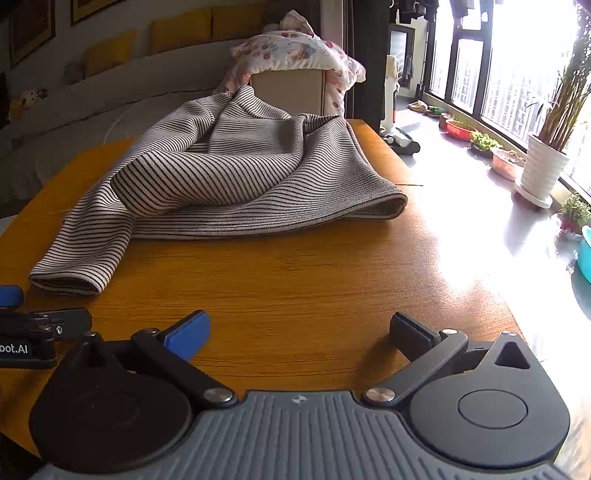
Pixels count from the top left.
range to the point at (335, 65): 71.2 cm
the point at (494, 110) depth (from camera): 197.1 cm
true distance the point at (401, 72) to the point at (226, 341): 412.8 cm
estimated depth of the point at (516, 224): 117.1 cm
